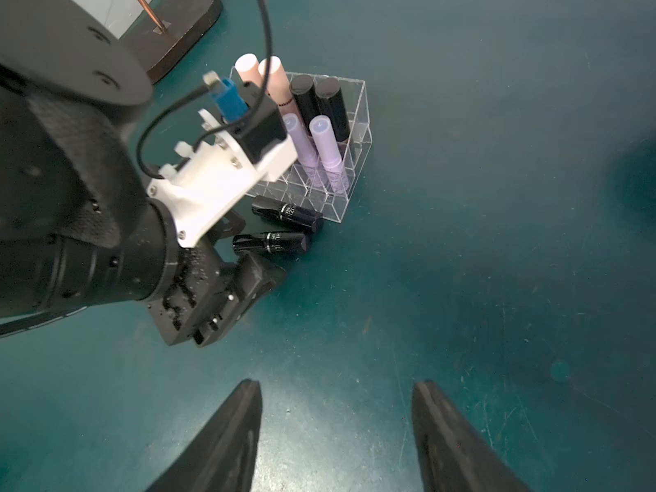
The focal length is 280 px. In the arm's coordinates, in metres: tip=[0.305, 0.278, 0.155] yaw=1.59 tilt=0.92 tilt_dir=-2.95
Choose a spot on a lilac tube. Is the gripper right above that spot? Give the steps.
Lilac tube: at (320, 125)
Going straight down, the gripper lands at: (368, 389)
Gap right in the image ≈ -0.021 m
Gap up in the image ≈ 0.173 m
Image right, in the arm's axes = (cos(yaw), sin(yaw)) = (cos(1.59), sin(1.59)) = (-0.019, 1.000)
Image up, in the arm's axes = (-sin(yaw), cos(yaw)) = (-1.000, -0.019)
Move = gap right * image right + gap up * image up = -0.021 * (-0.019, 1.000) + 0.173 * (-1.000, -0.019) = (-0.173, -0.024) m
Goal = tip + move = (0.305, 0.278) + (-0.173, -0.024) = (0.132, 0.254) m
Length of the move = sqrt((-0.173)^2 + (-0.024)^2) = 0.175 m
Lined up (within 0.02 m)? 0.175 >= 0.02, so no
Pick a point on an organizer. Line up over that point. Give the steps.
Organizer: at (304, 190)
Going straight down, the gripper lands at: (368, 389)
Gap right in the image ≈ -0.060 m
Gap up in the image ≈ 0.177 m
Image right, in the arm's axes = (cos(yaw), sin(yaw)) = (cos(1.59), sin(1.59)) = (-0.019, 1.000)
Image up, in the arm's axes = (-sin(yaw), cos(yaw)) = (-1.000, -0.019)
Move = gap right * image right + gap up * image up = -0.060 * (-0.019, 1.000) + 0.177 * (-1.000, -0.019) = (-0.176, -0.063) m
Goal = tip + move = (0.305, 0.278) + (-0.176, -0.063) = (0.129, 0.215) m
Length of the move = sqrt((-0.176)^2 + (-0.063)^2) = 0.187 m
Lined up to begin with (within 0.02 m)? 0.187 >= 0.02, so no
